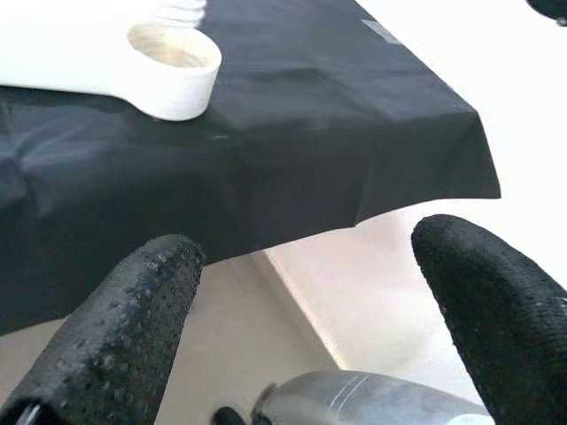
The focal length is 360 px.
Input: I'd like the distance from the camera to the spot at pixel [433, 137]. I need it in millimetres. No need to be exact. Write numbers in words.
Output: Four hundred fifty millimetres.
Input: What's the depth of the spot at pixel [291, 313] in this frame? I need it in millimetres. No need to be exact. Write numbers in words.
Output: Nine hundred forty-seven millimetres.
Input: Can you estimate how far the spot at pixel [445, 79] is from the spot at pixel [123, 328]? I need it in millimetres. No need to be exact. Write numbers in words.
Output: Six hundred eight millimetres.
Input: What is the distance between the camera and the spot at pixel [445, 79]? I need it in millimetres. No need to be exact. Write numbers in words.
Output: Five hundred fifty-three millimetres.
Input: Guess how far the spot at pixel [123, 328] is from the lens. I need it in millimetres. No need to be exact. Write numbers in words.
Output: Sixty millimetres.
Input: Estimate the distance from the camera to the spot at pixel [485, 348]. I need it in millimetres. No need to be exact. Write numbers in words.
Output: Seventy-three millimetres.
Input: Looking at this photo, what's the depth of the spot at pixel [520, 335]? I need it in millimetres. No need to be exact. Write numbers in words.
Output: Sixty-four millimetres.
